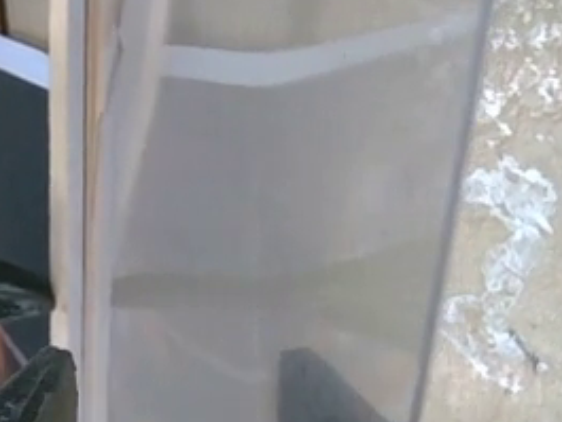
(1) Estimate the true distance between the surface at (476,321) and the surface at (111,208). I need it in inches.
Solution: 7 inches
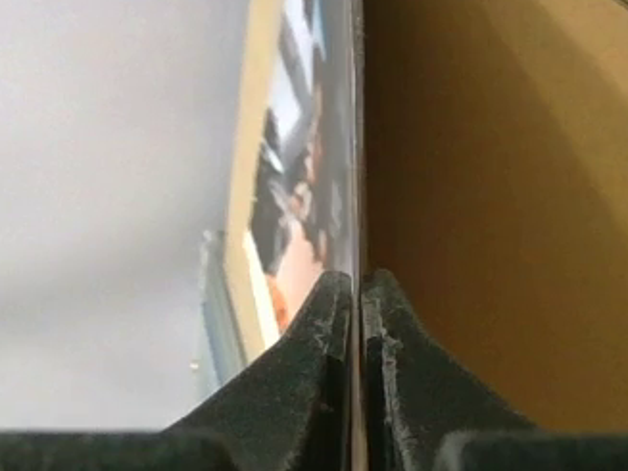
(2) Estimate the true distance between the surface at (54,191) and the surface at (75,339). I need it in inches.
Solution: 6 inches
